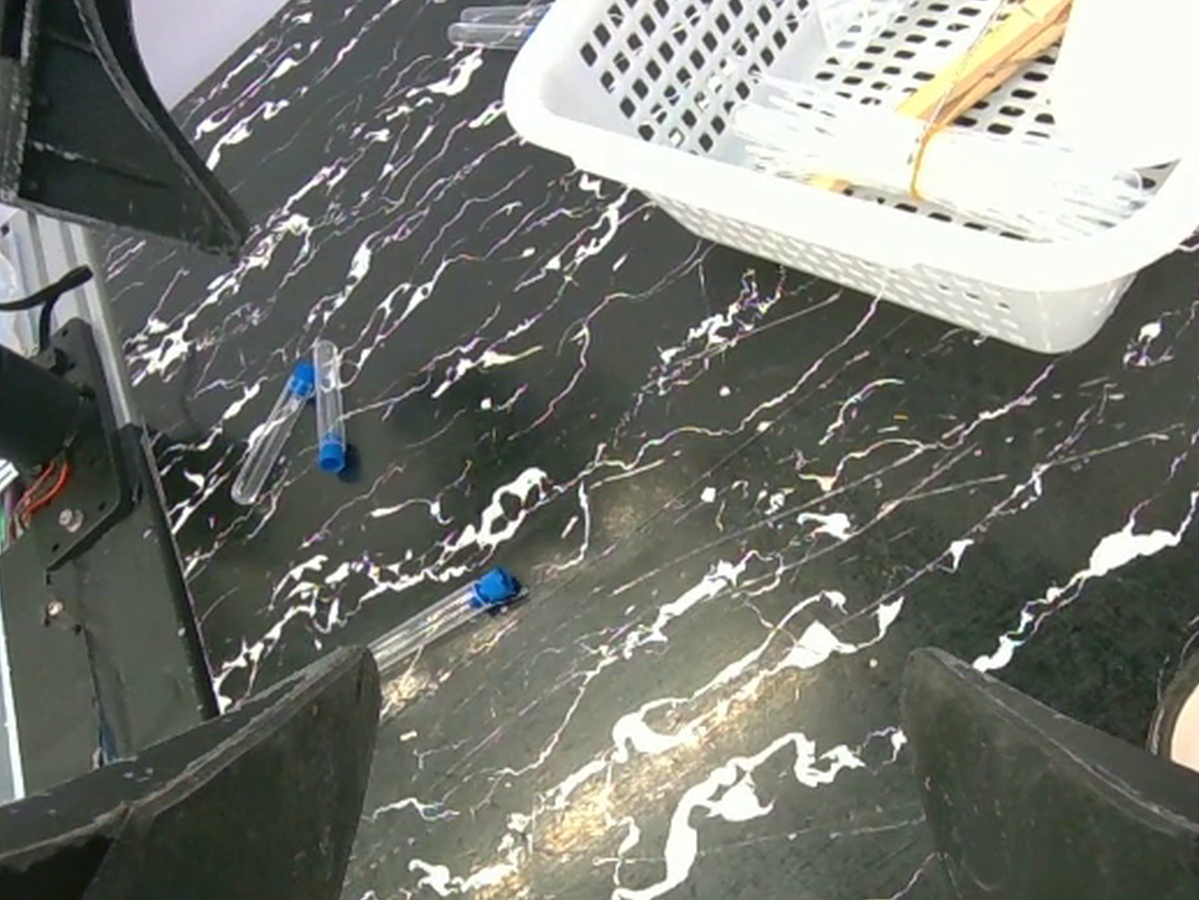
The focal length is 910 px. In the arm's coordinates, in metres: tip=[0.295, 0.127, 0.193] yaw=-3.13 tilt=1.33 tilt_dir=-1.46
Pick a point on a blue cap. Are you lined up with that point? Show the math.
Blue cap: pixel (302, 380)
Going straight down, the gripper lands at: (856, 822)
Error right in the picture ≈ -0.278 m
Error up in the picture ≈ 0.253 m
Picture right, in the arm's axes = (cos(yaw), sin(yaw)) = (cos(-3.13), sin(-3.13)) = (-1.000, -0.012)
Picture up, in the arm's axes = (-sin(yaw), cos(yaw)) = (0.012, -1.000)
Move = error right × picture right + error up × picture up = -0.278 × (-1.000, -0.012) + 0.253 × (0.012, -1.000) = (0.281, -0.250) m
Goal = tip + move = (0.295, 0.127) + (0.281, -0.250) = (0.576, -0.123) m
Length of the move = √(0.281² + (-0.250)²) = 0.376 m
Lined up (within 0.02 m)? 0.376 ≥ 0.02, so no
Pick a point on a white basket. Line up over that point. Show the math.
White basket: pixel (630, 77)
Going straight down, the gripper lands at: (856, 822)
Error right in the picture ≈ -0.049 m
Error up in the picture ≈ 0.299 m
Picture right, in the arm's axes = (cos(yaw), sin(yaw)) = (cos(-3.13), sin(-3.13)) = (-1.000, -0.012)
Picture up, in the arm's axes = (-sin(yaw), cos(yaw)) = (0.012, -1.000)
Move = error right × picture right + error up × picture up = -0.049 × (-1.000, -0.012) + 0.299 × (0.012, -1.000) = (0.053, -0.298) m
Goal = tip + move = (0.295, 0.127) + (0.053, -0.298) = (0.348, -0.171) m
Length of the move = √(0.053² + (-0.298)²) = 0.303 m
Lined up before moving (within 0.02 m)? 0.303 ≥ 0.02, so no
